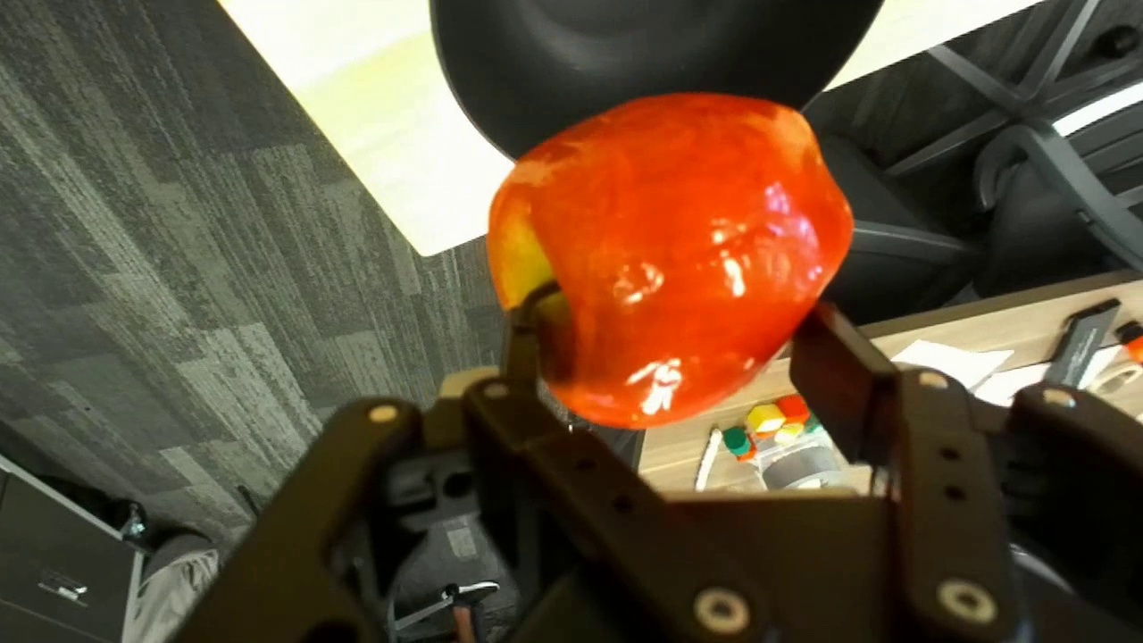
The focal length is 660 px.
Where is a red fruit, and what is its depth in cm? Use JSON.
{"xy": [679, 254], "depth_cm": 12.6}
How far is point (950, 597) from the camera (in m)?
0.068
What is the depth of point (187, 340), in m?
1.472
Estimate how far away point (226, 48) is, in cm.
102.9
